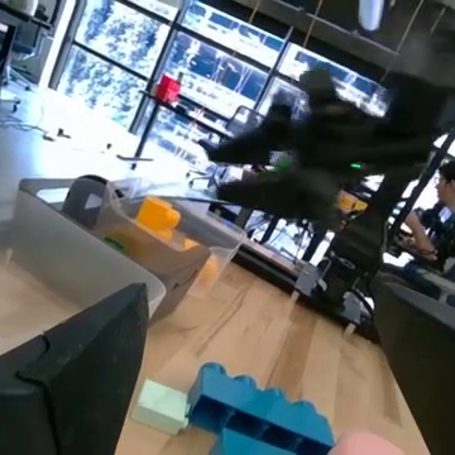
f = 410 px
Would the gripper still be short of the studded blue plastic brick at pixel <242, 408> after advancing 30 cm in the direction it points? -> No.
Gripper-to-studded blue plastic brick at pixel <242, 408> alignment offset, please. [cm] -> The gripper is lined up with the studded blue plastic brick at pixel <242, 408> once it moves 0.2 cm to the left and 19.8 cm down.
